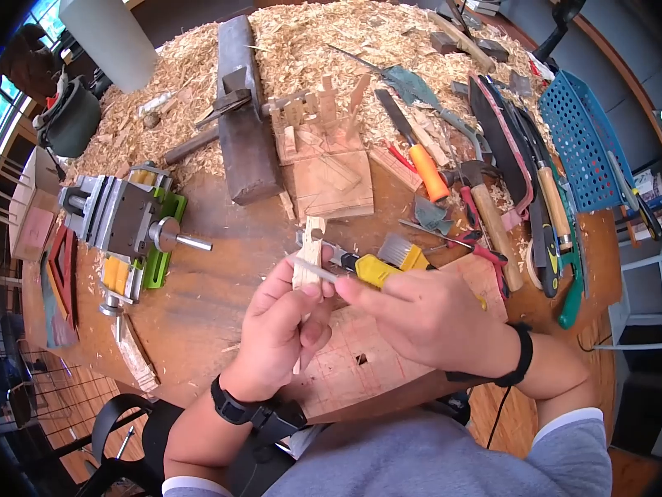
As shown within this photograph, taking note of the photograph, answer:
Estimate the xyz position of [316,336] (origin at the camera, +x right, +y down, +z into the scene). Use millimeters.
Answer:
(-12, 74, 208)

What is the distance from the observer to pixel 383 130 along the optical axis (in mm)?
325

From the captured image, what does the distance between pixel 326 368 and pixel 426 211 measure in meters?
0.219

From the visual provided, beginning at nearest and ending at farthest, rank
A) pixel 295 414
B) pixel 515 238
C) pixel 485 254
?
pixel 295 414 → pixel 485 254 → pixel 515 238

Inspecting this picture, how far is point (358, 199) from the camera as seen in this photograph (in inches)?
11.78

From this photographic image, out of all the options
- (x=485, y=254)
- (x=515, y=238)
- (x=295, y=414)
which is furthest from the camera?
(x=515, y=238)

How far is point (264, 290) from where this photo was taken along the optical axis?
0.215 m

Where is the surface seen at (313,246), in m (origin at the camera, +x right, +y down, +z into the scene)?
(-0.014, -0.002, 0.218)

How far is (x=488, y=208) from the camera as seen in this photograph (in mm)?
288

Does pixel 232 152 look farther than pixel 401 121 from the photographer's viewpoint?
No

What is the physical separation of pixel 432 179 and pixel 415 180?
0.072 ft

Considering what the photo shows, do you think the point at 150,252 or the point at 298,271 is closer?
the point at 298,271

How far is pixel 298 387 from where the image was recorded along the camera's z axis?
26.3 cm

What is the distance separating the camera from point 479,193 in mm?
292

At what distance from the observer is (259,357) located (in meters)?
0.186

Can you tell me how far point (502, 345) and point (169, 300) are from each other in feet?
1.293

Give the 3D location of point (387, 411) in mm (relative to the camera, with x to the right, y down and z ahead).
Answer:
(71, 209, 272)

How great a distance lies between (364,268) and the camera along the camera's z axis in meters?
0.279

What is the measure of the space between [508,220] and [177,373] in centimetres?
51.1

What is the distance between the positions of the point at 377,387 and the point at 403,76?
17.62 inches

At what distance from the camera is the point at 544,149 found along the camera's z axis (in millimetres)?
306

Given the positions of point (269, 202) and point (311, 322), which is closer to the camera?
point (311, 322)

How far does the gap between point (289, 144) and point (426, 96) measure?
233 millimetres
